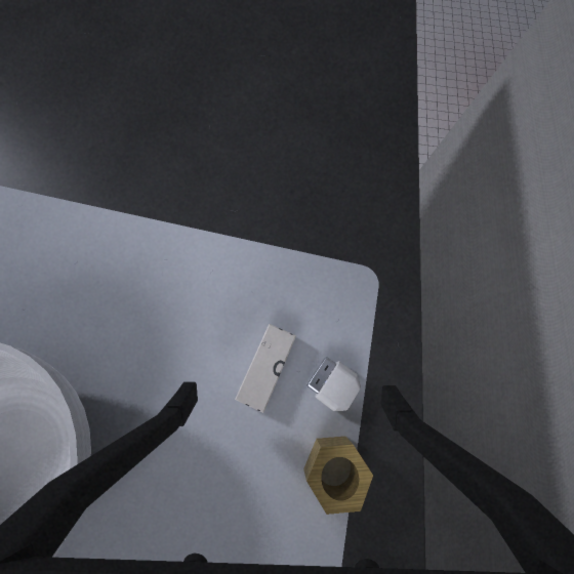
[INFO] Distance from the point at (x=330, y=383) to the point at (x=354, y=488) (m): 0.056m
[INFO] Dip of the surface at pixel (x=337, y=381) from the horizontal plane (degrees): 0°
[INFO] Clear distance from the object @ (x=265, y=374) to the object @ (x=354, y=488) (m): 0.036m
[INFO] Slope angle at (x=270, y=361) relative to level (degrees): 0°
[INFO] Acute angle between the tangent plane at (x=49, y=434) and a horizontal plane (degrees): 1°
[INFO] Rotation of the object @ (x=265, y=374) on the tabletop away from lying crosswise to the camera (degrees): 66°
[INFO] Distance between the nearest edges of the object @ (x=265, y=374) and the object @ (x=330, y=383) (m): 0.018m
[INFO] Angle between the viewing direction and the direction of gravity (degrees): 15°
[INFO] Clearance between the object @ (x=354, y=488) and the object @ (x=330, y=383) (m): 0.016m
